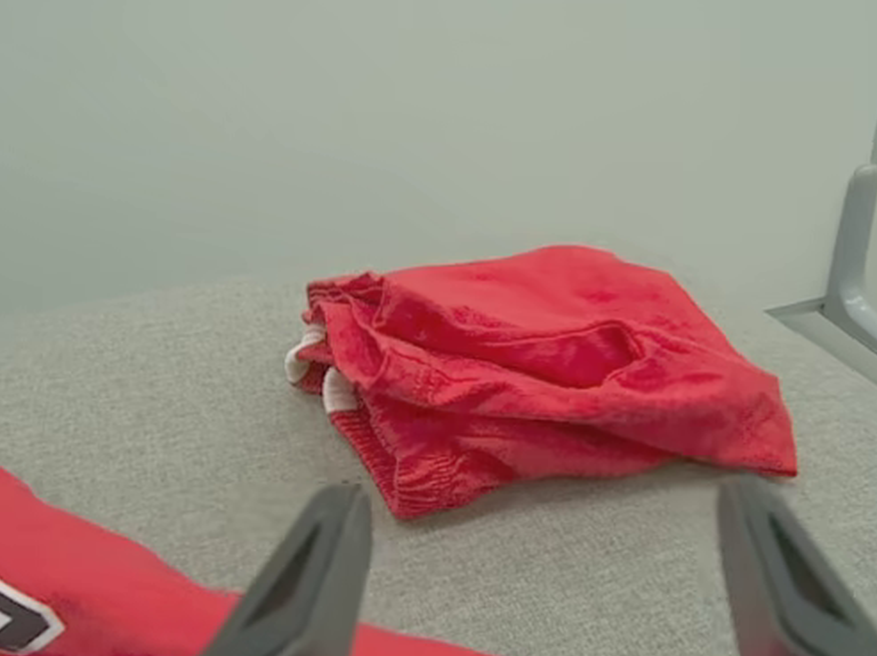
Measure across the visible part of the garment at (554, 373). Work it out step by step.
True size ≈ 15.2 cm
Opposite edges: (324, 399), (738, 353)
Size in the image = sqrt((738 - 324)^2 + (399 - 353)^2) = 417 px
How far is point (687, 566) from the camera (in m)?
0.279
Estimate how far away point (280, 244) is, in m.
0.805
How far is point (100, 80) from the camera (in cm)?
68.3
